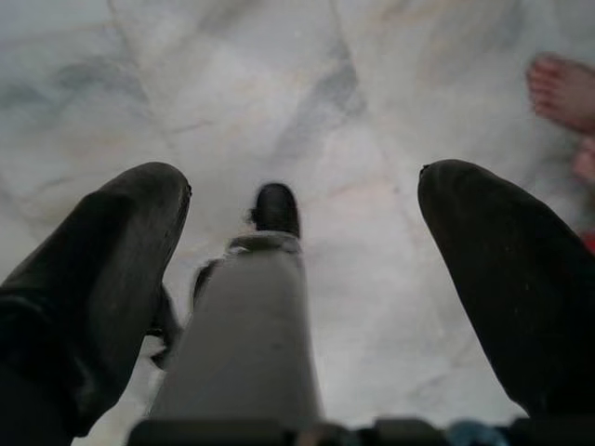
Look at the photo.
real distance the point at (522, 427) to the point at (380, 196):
23 inches.
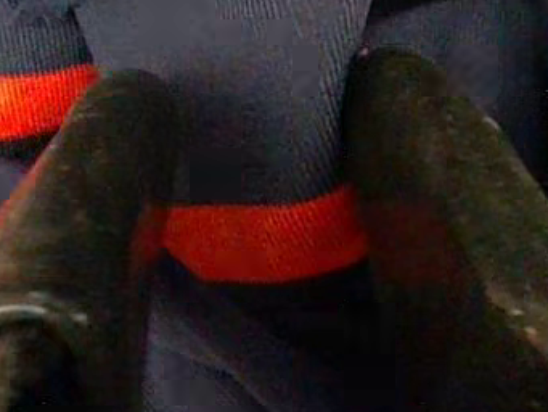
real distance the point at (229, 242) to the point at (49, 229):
2 inches.
